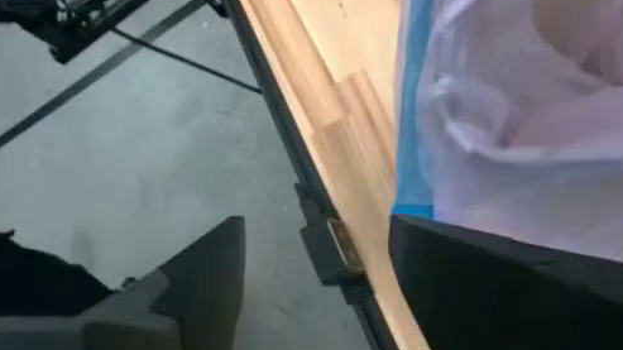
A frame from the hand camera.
[request] How far is the spot at 254,268 away from the spot at 201,72, in mm? A rough figure will do.
[reply] Just about 746 millimeters.
[request] How far is the spot at 267,305 away from the spot at 255,129, in mm? A rough figure will do.
[reply] Just about 550 millimeters.
[request] How far is the spot at 298,153 away from the spot at 214,289, in mm? A rough figure will do.
[reply] Just about 326 millimeters.
[request] How far does the spot at 249,295 lie from the point of view of this shot, in mm? A rough figure will do.
[reply] About 1197 millimeters from the camera.
[request] What distance is the spot at 201,72 from the camera at, in mm? A rough figure will do.
[reply] Somewhere near 1475 millimeters.
[request] If I'm looking through this camera, how far away is the spot at 254,268, in mm? A rough figure will do.
[reply] It's 1214 millimeters away.
[request] The spot at 214,289 is it farther from camera than the spot at 255,129? Write 1 for yes and 0 for no.
[reply] 0
